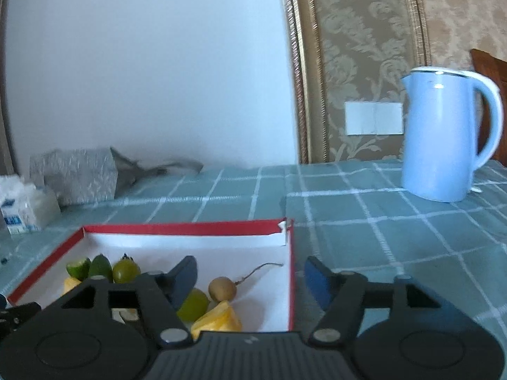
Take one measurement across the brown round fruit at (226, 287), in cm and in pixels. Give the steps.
Real size: about 2.6 cm
Edges: (208, 291), (236, 286)
Size in pixels = sqrt((236 - 208)^2 + (291 - 286)^2) = 28 px
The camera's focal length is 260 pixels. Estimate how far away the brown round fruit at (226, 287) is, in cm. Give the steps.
Distance from the camera = focal length * real size / size in pixels = 260 * 2.6 / 28 = 24.1 cm
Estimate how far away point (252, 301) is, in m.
0.238
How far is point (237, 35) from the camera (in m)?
0.651
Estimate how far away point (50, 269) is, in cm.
27.0
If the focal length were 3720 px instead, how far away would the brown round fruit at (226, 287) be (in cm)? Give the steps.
Distance from the camera = focal length * real size / size in pixels = 3720 * 2.6 / 28 = 345.4 cm
